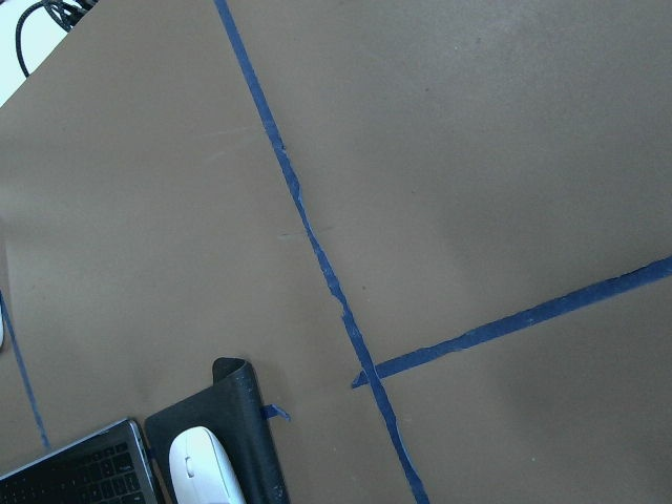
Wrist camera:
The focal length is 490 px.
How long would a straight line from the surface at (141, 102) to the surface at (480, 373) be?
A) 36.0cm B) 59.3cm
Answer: A) 36.0cm
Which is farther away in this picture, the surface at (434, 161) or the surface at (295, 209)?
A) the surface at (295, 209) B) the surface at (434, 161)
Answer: A) the surface at (295, 209)
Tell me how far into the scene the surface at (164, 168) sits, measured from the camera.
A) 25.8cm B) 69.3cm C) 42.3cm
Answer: C) 42.3cm
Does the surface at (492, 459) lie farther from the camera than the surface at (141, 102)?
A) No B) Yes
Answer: A) No
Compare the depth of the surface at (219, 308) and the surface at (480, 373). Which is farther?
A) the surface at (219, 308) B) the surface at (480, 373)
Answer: A) the surface at (219, 308)
